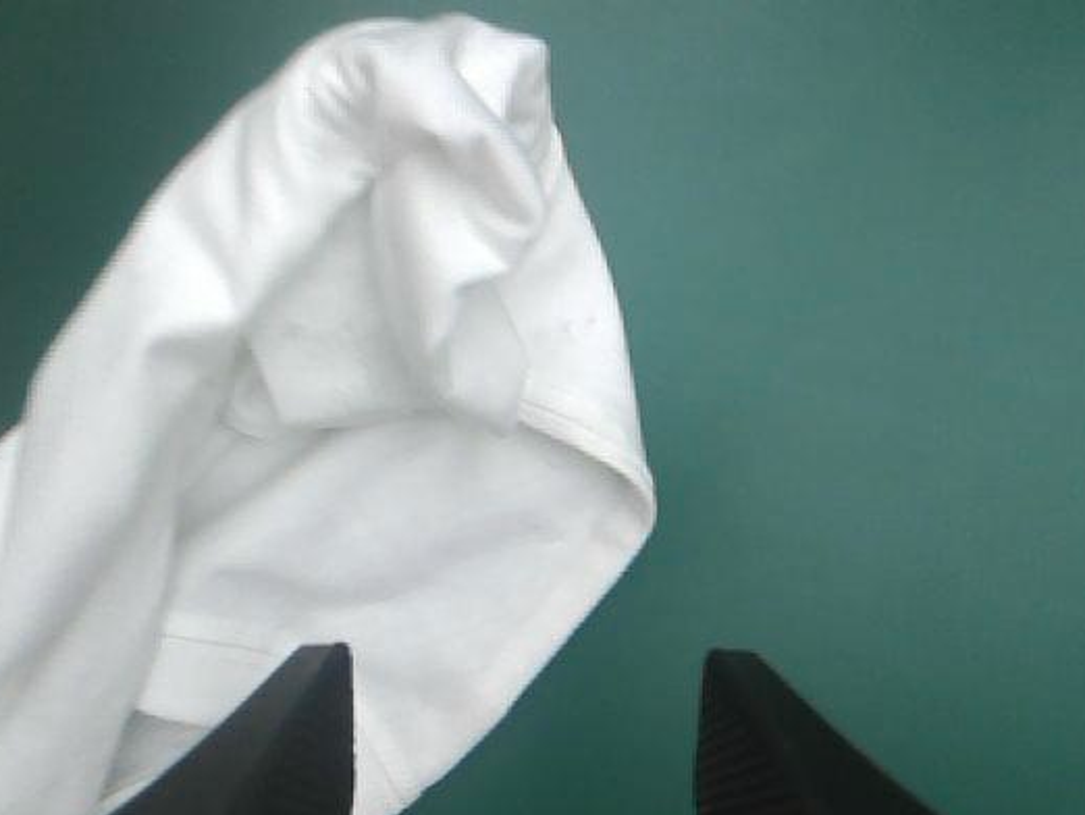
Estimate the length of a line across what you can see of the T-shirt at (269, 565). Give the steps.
Real size ≈ 12.8 cm
Endpoints: (48, 353), (465, 753)
Size in pixels = √((465 - 48)² + (753 - 353)²) = 578 px
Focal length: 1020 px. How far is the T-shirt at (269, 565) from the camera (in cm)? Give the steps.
Depth = focal length · real size / size in pixels = 1020 · 12.8 / 578 = 22.6 cm
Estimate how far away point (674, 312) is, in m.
0.24
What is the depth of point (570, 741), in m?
0.25
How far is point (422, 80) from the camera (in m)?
0.17
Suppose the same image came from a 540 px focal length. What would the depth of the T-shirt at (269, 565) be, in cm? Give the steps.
Depth = focal length · real size / size in pixels = 540 · 12.8 / 578 = 12.0 cm
